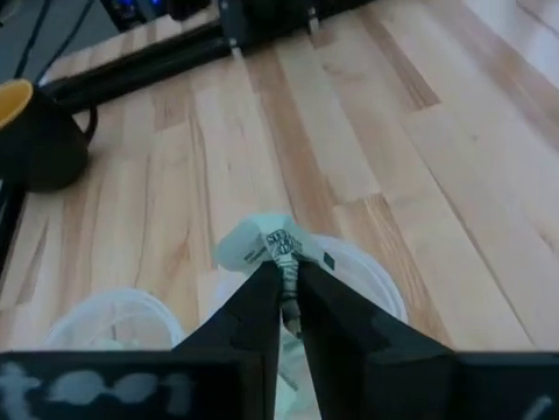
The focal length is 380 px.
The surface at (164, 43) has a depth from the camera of 527 millimeters.
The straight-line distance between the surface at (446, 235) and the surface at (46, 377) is 295 millimeters.
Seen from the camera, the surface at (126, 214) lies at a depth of 386 millimeters.
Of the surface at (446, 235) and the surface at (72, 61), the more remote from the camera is the surface at (72, 61).
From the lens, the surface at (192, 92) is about 478 millimeters away.
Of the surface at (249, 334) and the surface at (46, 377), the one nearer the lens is the surface at (46, 377).
